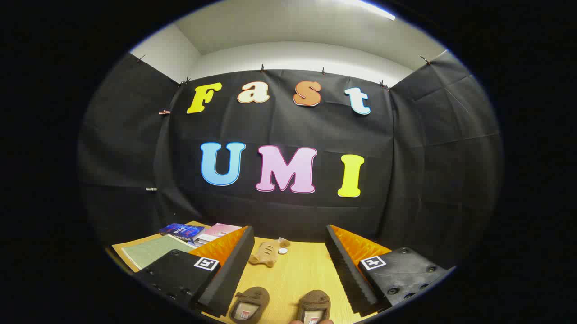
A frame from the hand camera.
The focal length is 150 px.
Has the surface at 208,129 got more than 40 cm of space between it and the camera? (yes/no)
Yes
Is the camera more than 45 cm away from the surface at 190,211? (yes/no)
Yes
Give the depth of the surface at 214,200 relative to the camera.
About 87.5 cm.
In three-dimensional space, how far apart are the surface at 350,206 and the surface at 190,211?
Close to 116.1 cm.
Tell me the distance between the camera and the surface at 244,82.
91.3 cm, roughly.
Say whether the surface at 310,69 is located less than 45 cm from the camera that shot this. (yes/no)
No
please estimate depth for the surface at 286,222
Estimated at 86.1 cm.
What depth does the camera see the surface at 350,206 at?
Roughly 88.2 cm from the viewpoint.
